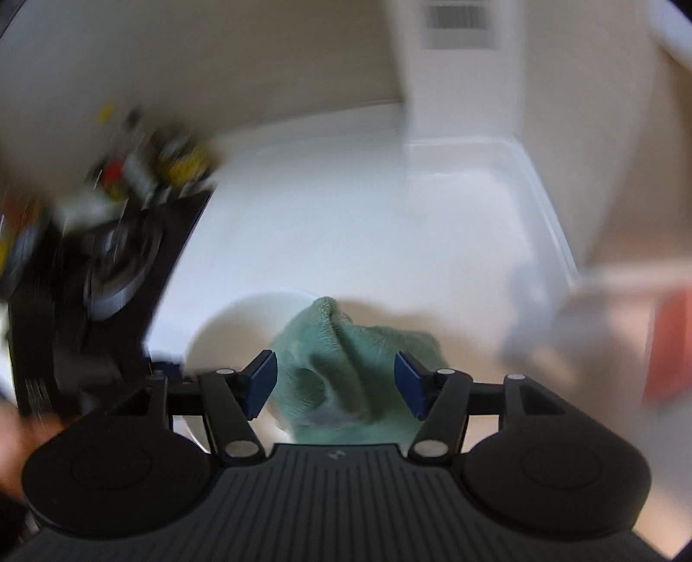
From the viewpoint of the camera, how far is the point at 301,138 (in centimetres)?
55.0

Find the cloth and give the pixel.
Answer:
(350, 368)

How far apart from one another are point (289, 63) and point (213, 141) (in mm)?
237

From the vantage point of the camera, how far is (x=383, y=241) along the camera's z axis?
37.0 cm

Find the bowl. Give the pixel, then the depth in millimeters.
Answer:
[234, 324], 284 millimeters

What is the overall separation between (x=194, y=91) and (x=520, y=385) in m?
0.659

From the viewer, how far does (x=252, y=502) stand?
0.140 ft

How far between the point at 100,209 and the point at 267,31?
2.147 ft

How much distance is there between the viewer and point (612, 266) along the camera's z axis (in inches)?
7.70

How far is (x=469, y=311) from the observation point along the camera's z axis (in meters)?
0.292

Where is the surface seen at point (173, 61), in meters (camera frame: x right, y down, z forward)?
(-0.312, -0.414, 0.425)

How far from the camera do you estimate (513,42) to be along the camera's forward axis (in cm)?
23.9

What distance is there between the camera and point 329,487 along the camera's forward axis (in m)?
0.047

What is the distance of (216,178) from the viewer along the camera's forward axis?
1.895ft

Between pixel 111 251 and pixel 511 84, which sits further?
pixel 111 251

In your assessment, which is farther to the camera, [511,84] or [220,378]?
[511,84]

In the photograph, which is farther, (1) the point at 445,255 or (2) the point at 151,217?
(2) the point at 151,217

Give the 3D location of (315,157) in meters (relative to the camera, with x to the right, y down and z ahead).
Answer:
(-0.046, -0.219, 0.516)

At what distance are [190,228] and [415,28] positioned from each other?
0.456m
